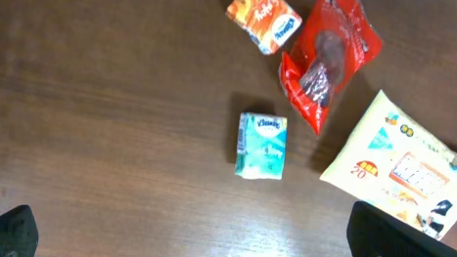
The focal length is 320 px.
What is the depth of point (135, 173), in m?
0.372
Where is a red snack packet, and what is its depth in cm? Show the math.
Location: (338, 44)
Opposite edges: (301, 34), (354, 73)
Size in pixels = √((354 - 301)² + (73 - 34)²) = 66 px
True size ≈ 7.9 cm
Distance = focal length × true size / size in pixels = 320 × 7.9 / 66 = 38.3 cm
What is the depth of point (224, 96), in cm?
38.4
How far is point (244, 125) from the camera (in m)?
0.369
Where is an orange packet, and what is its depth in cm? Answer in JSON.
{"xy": [259, 11], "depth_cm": 35.1}
